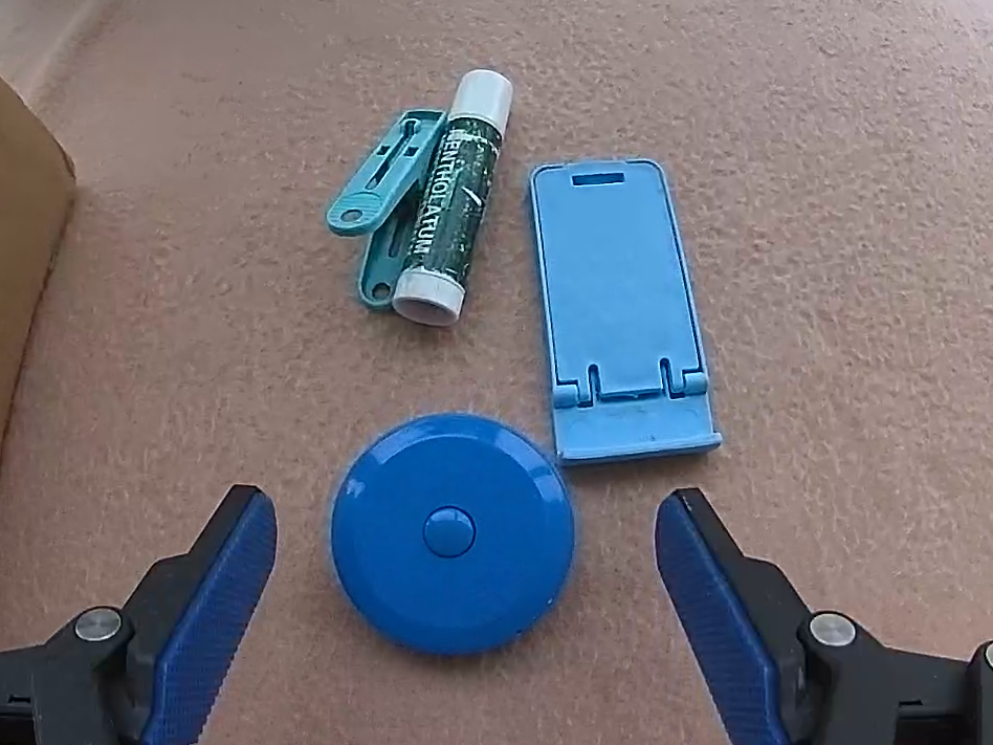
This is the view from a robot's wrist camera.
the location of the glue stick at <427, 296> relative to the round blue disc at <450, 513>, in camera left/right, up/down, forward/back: 0.5 cm left, 4.4 cm up and 1.7 cm forward
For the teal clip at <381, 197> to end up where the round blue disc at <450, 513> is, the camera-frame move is 1.5 cm right, 6.5 cm down and 1.5 cm back.
